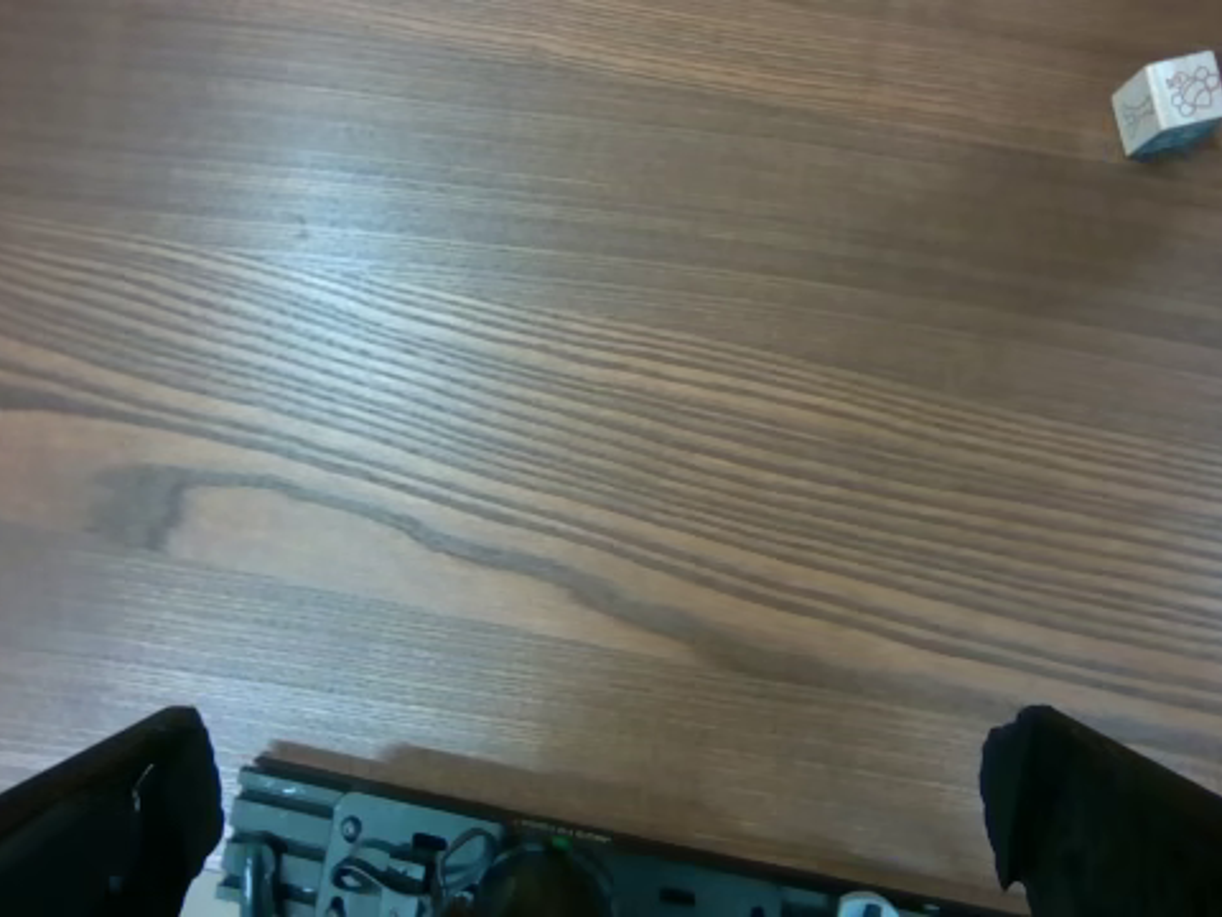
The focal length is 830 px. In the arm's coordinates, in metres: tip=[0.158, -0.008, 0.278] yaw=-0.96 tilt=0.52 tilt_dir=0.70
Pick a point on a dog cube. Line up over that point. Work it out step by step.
Dog cube: at (1169, 105)
Going straight down, the gripper lands at: (643, 573)
Offset right in the picture ~ 0.231 m
Offset up in the picture ~ 0.207 m
Picture right, in the arm's axes = (cos(yaw), sin(yaw)) = (cos(-0.96), sin(-0.96)) = (0.574, -0.819)
Picture up, in the arm's axes = (-sin(yaw), cos(yaw)) = (0.819, 0.574)
Move = offset right * picture right + offset up * picture up = 0.231 * (0.574, -0.819) + 0.207 * (0.819, 0.574) = (0.302, -0.070) m
New position = tip + move = (0.158, -0.008) + (0.302, -0.070) = (0.460, -0.078) m
Distance to move = sqrt(0.302**2 + (-0.070)**2) = 0.310 m
Lined up before moving (within 0.02 m)? 0.310 >= 0.02, so no
